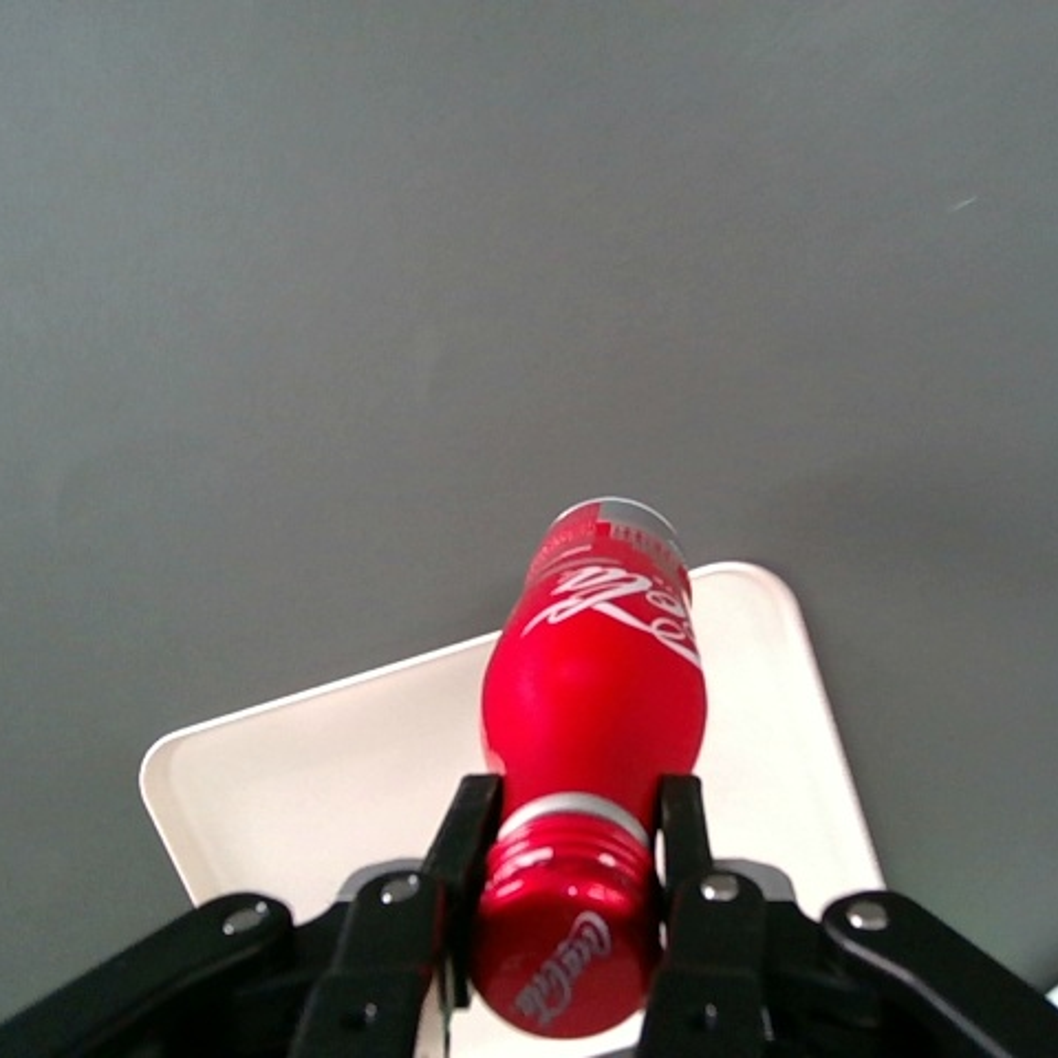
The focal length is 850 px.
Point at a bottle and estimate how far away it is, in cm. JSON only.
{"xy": [594, 686], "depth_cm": 16.6}
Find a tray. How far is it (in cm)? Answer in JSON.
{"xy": [329, 774], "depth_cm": 48.2}
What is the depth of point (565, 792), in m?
0.139
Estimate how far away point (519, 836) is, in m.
0.127
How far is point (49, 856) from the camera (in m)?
0.500
